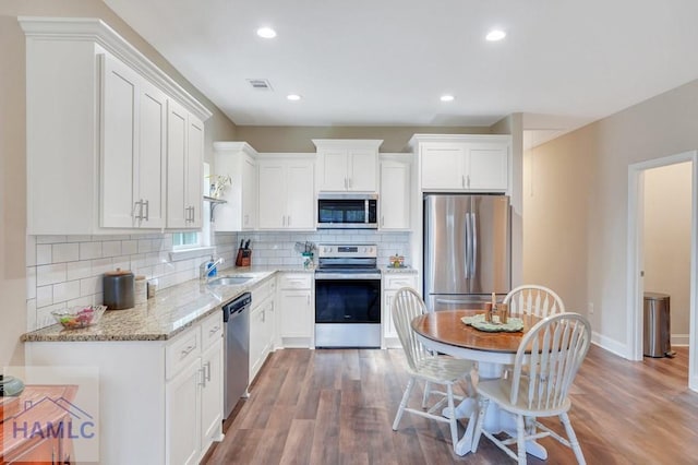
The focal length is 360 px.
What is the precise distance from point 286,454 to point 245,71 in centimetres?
300

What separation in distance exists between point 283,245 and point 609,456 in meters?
3.81

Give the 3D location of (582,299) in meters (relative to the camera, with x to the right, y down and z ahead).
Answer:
(3.10, 0.89, 4.77)

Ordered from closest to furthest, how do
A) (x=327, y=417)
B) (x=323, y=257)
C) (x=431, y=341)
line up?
(x=431, y=341), (x=327, y=417), (x=323, y=257)

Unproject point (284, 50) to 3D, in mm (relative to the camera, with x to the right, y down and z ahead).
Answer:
(-499, -1397, 2771)

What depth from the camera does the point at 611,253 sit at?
14.0ft

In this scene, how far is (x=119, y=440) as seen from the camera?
5.63 ft

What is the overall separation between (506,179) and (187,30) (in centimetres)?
352

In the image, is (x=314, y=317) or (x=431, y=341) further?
(x=314, y=317)

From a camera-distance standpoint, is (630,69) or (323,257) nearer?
(630,69)

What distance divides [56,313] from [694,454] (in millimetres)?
3895

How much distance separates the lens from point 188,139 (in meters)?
2.63

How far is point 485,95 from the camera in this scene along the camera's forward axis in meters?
3.69

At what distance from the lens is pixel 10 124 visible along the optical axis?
65.2 inches

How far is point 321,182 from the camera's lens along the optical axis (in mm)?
4395

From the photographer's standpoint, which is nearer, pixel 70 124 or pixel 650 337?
pixel 70 124

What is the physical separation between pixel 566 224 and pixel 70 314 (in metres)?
5.61

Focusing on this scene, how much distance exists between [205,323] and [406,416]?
168 centimetres

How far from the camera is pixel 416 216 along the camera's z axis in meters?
4.34

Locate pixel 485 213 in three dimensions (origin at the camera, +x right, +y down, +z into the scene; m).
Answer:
(1.53, -0.21, 4.02)

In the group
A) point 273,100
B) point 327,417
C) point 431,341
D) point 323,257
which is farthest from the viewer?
point 323,257

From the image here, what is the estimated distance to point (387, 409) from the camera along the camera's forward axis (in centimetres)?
287

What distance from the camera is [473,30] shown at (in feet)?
8.12
